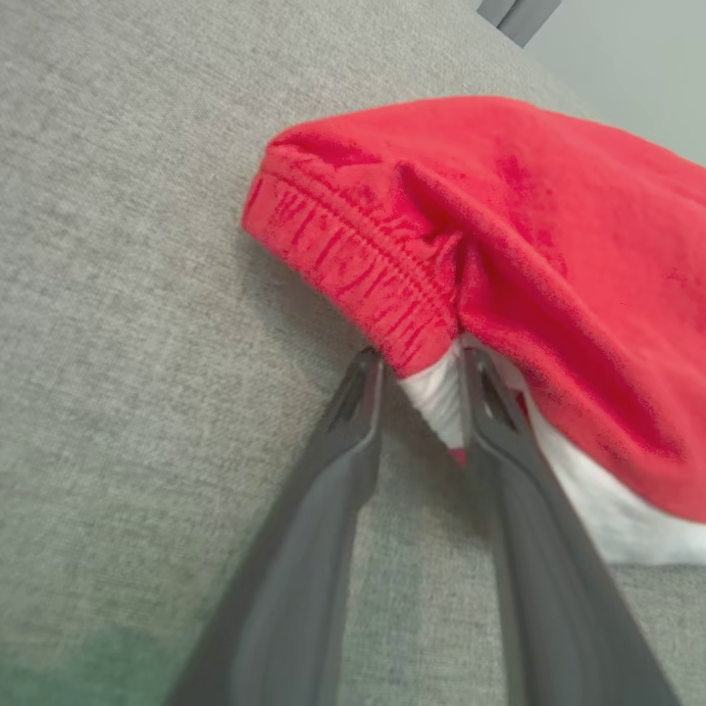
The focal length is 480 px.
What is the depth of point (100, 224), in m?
0.10
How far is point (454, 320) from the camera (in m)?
0.10
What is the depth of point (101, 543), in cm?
8.0
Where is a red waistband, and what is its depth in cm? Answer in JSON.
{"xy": [343, 254], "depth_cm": 10.1}
